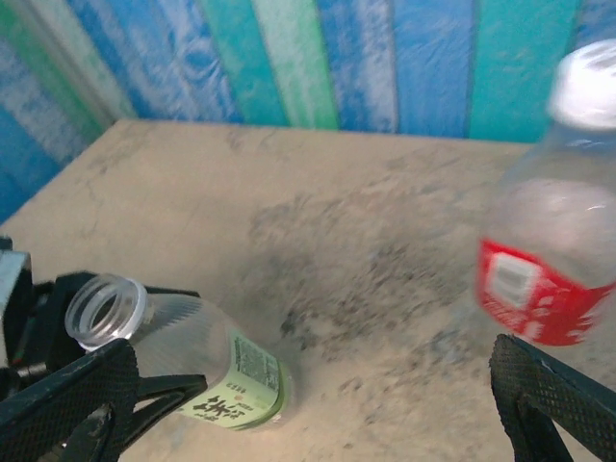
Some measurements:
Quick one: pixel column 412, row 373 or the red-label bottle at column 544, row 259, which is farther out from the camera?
Pixel column 412, row 373.
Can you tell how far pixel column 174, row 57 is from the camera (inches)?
25.2 in.
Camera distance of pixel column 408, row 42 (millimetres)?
459 mm.
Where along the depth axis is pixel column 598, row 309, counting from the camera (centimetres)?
19.4 cm.
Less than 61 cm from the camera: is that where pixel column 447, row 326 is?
Yes.
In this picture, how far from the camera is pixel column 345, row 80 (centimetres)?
53.5 cm.
